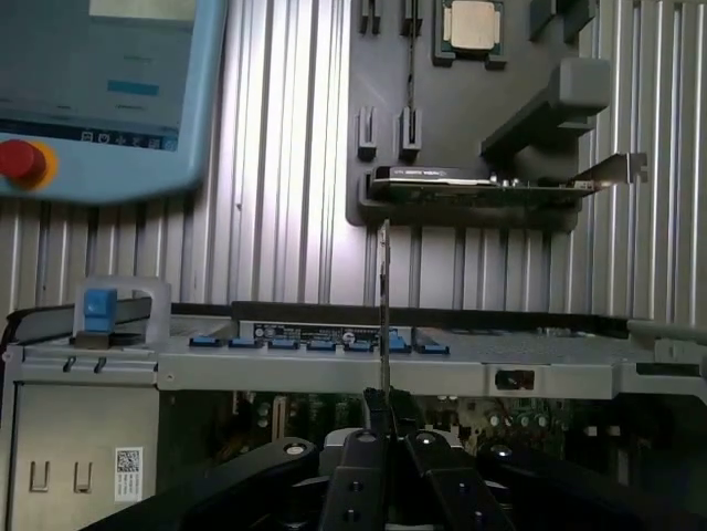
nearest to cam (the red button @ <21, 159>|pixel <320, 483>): pixel <320, 483>
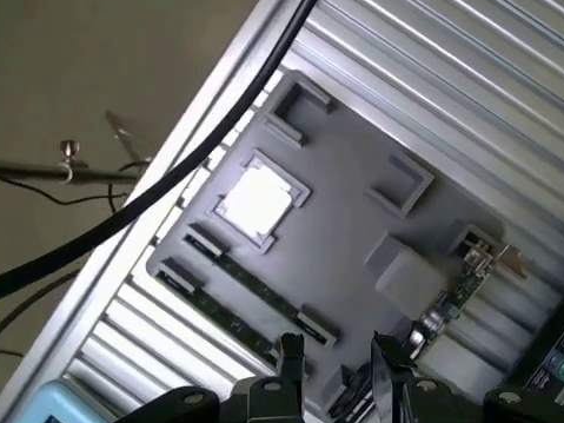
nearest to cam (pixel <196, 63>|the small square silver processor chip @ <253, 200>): the small square silver processor chip @ <253, 200>
